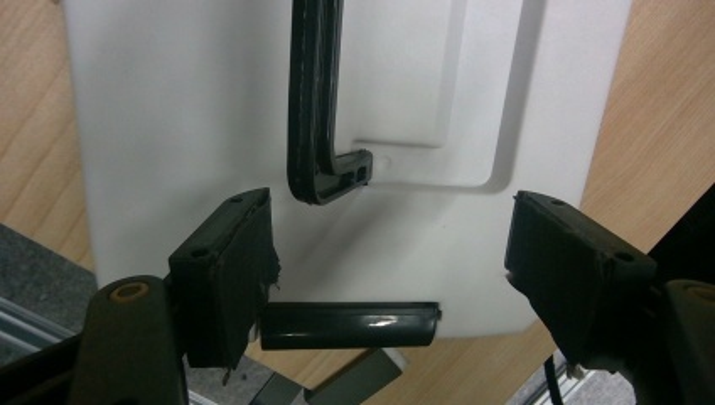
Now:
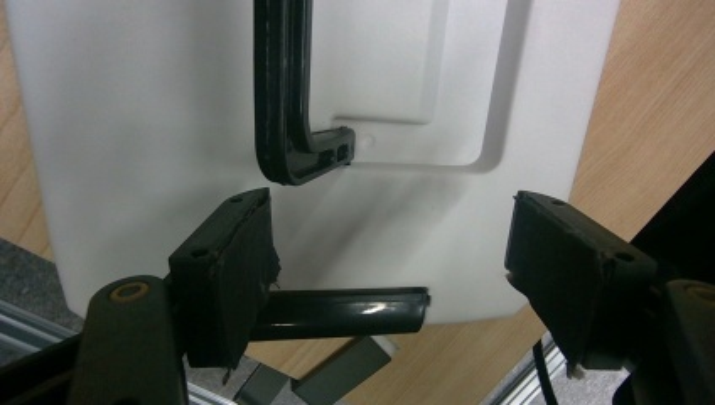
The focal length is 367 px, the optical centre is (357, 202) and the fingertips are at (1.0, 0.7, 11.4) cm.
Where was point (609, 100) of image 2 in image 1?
[615, 125]
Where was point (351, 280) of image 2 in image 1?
[365, 294]
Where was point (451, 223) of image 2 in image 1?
[463, 241]
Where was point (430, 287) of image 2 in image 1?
[442, 302]
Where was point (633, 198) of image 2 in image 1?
[641, 219]
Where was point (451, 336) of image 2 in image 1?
[461, 351]
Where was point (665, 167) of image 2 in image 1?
[672, 190]
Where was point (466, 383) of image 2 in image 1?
[477, 398]
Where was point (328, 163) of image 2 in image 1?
[348, 184]
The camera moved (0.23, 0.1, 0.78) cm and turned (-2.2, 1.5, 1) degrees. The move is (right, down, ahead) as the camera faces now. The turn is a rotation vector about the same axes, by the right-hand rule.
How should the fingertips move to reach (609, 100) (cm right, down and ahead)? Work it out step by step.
Same point in image 1: (615, 125)
Lens distortion: small
Corrected for the turn = (615, 125) rotated by (2.2, -1.5, -1) degrees = (602, 107)
Shift in x = 602 - 609 = -7 px, too small to triangulate
Depth by eye ≈ 15.7 cm
Right of the camera = (x - centre x) · depth / focal length = (609 - 357) · 15.7 / 367 = 10.8 cm
Down from the camera = (y - centre y) · depth / focal length = (100 - 202) · 15.7 / 367 = -4.4 cm
From the fingertips = (right, down, depth) - fingertips = (10.8, -4.4, 15.7) - (1.0, 0.7, 11.4) = (9.8, -5.1, 4.3) cm
Between the fingers? no
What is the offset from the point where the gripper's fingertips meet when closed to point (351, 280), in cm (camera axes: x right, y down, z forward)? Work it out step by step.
Same point in image 1: (365, 294)
Lens distortion: small
Corrected for the turn = (365, 294) rotated by (2.2, -1.5, -1) degrees = (357, 279)
Shift in x = 357 - 351 = 6 px, too small to triangulate
Depth by eye ≈ 13.0 cm
Right of the camera = (x - centre x) · depth / focal length = (351 - 357) · 13.0 / 367 = -0.2 cm
Down from the camera = (y - centre y) · depth / focal length = (280 - 202) · 13.0 / 367 = 2.8 cm
From the fingertips = (right, down, depth) - fingertips = (-0.2, 2.8, 13.0) - (1.0, 0.7, 11.4) = (-1.2, 2.1, 1.6) cm
Between the fingers? no
